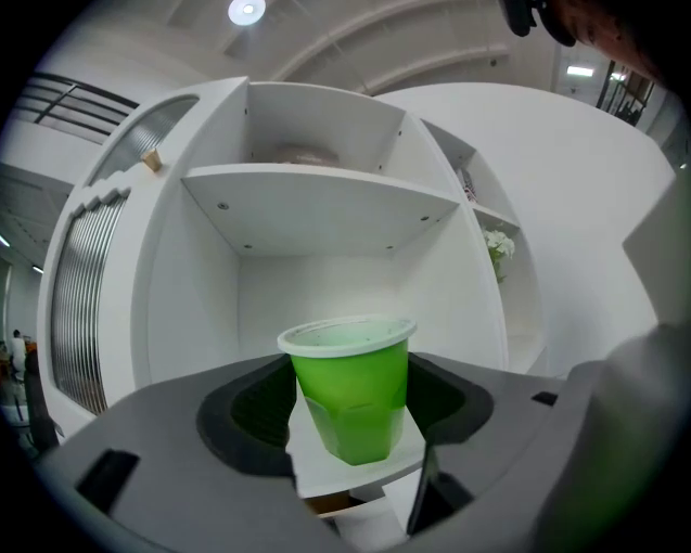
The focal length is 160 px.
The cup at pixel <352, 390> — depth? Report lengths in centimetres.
5.7 cm
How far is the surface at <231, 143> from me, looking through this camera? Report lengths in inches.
8.7 in
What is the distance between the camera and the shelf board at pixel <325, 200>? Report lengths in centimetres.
20.4 cm
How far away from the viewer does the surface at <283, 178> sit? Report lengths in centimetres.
15.8 cm
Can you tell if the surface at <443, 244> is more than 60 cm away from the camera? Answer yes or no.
No
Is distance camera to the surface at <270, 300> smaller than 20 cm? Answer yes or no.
No
